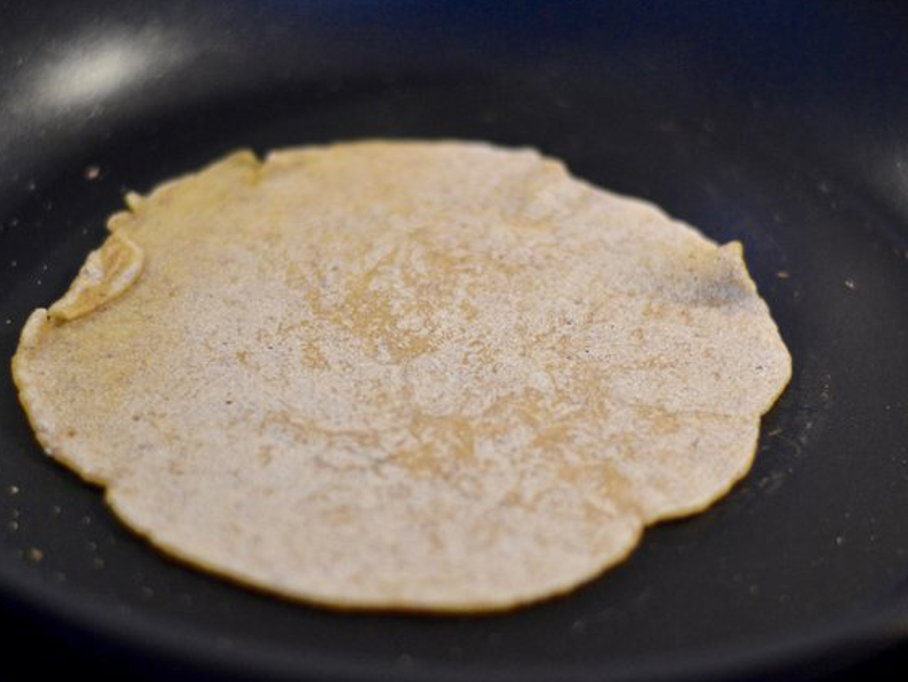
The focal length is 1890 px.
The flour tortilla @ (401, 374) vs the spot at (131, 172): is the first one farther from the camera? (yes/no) No.
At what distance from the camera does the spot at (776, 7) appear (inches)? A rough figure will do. 19
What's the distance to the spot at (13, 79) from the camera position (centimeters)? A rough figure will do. 47
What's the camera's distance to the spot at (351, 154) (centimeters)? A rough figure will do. 48
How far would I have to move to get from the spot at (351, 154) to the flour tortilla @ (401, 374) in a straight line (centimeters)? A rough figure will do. 9
